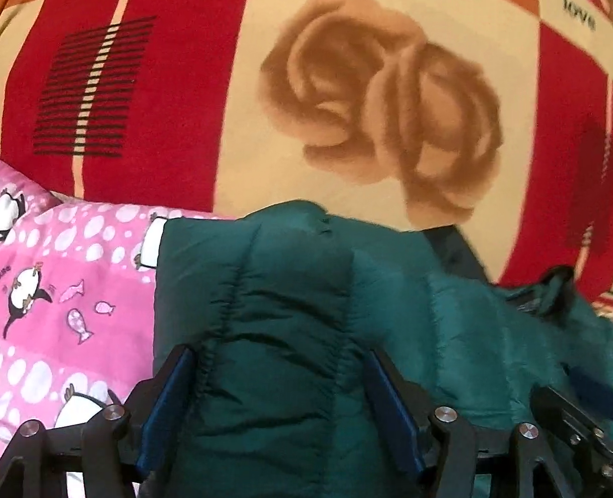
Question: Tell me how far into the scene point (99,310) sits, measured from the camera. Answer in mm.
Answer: ~150 mm

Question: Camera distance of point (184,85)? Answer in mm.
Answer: ~205 mm

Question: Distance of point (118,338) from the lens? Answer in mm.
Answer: ~141 mm

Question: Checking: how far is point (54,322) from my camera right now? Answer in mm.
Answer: ~131 mm

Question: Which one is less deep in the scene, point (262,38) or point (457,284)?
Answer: point (457,284)

